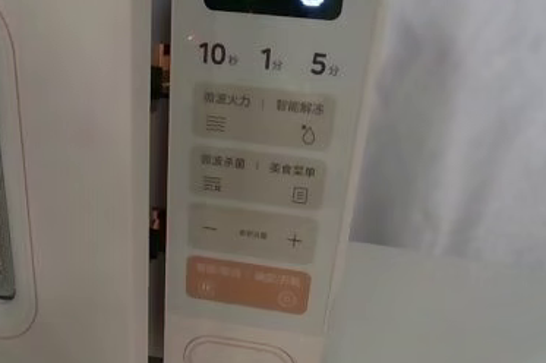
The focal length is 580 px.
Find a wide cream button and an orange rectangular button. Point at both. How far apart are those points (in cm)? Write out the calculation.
Wide cream button: at (242, 362), depth ≈ 29.3 cm
Orange rectangular button: at (248, 283), depth ≈ 27.2 cm
Difference in the image plane ≈ 4.1 cm
Depth difference = 29.3 − 27.2 = 2.1 cm
Total distance = √(difference in the image plane² + depth difference²) = √(4.1² + 2.1²) = 4.6 cm
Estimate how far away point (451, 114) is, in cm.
55.8
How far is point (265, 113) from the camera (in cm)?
23.5
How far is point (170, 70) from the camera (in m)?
0.236
